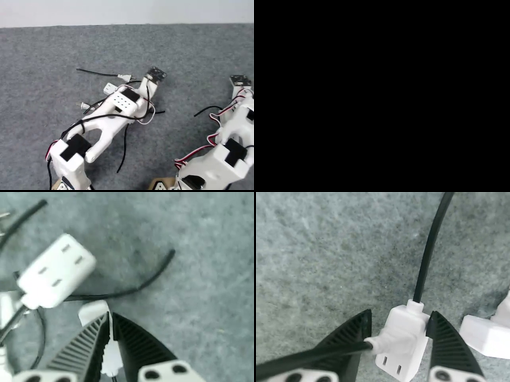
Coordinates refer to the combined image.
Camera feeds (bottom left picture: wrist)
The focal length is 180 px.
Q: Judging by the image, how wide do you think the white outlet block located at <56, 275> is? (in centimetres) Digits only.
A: 3.0
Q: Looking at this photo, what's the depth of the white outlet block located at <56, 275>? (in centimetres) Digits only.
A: 11.3
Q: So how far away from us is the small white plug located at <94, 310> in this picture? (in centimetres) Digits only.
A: 12.9
